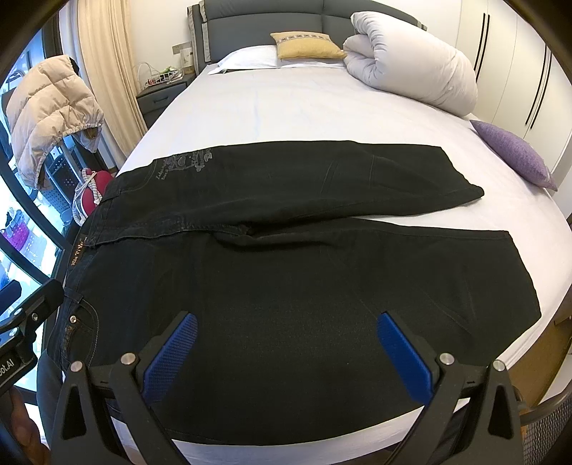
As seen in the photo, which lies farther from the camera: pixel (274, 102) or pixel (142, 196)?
pixel (274, 102)
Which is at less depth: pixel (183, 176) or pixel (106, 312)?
pixel (106, 312)
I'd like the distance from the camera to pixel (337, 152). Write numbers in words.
thirty-five centimetres
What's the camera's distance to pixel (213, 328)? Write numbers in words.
seventeen centimetres
